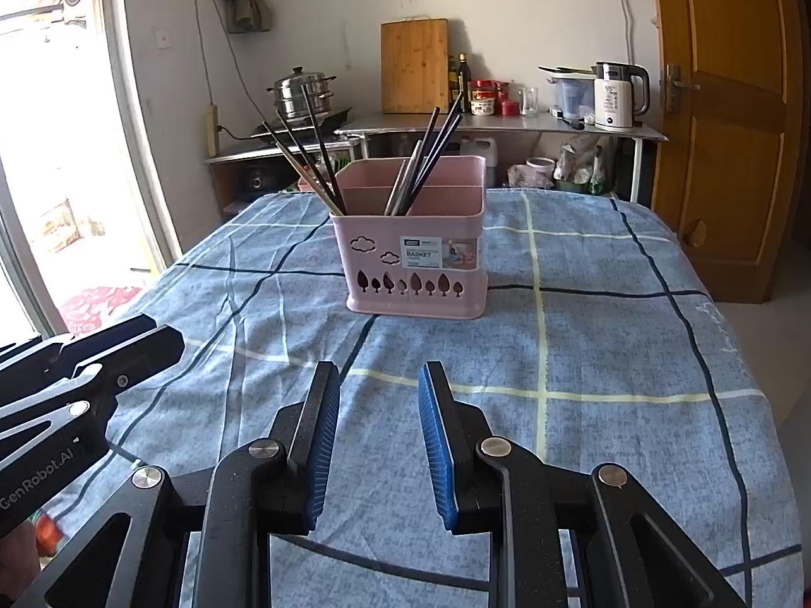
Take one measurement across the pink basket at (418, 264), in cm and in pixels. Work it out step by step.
Real size ~ 13.9 cm
Edges: (337, 240), (481, 237)
Size in pixels = sqrt((481 - 337)**2 + (240 - 237)**2) = 144 px
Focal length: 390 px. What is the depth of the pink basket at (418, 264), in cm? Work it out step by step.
Depth = focal length * real size / size in pixels = 390 * 13.9 / 144 = 37.6 cm
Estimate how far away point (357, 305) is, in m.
0.416
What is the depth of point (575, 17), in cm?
122.0
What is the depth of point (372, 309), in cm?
41.1
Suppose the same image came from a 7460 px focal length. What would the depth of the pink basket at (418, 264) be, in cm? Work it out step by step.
Depth = focal length * real size / size in pixels = 7460 * 13.9 / 144 = 720.1 cm
